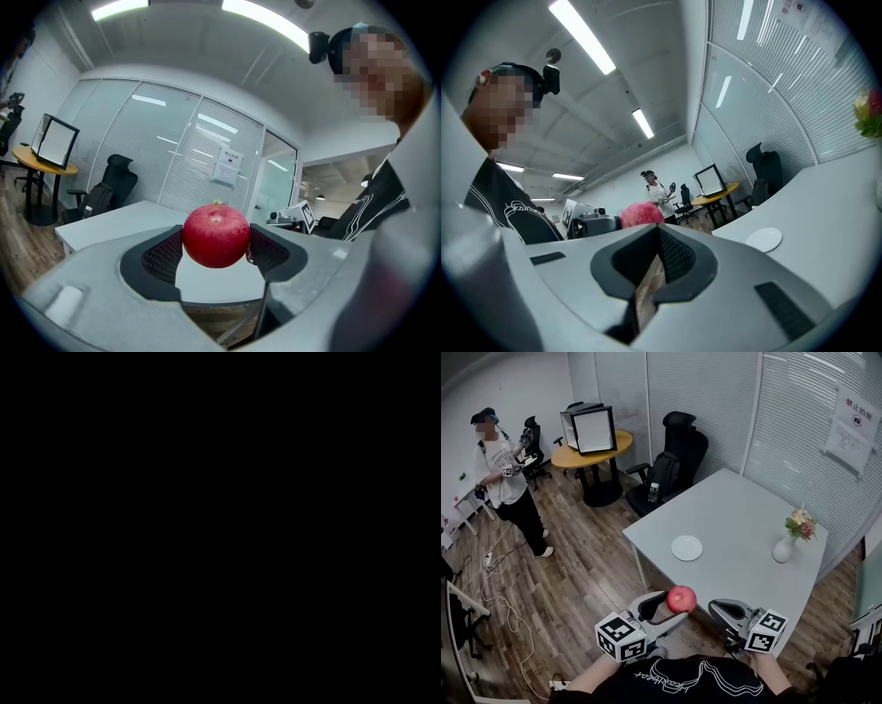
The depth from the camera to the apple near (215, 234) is seven centimetres.
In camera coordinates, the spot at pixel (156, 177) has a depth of one hundred sixteen centimetres.
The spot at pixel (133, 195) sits one hundred six centimetres from the camera.
